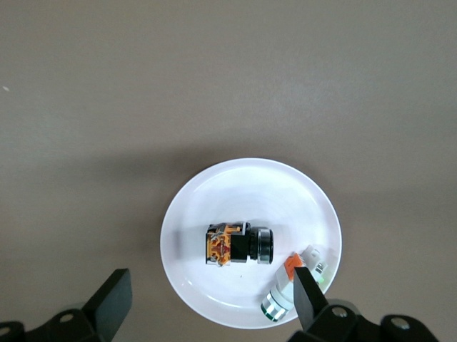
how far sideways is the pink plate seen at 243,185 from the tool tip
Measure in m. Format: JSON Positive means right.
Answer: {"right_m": 0.026}
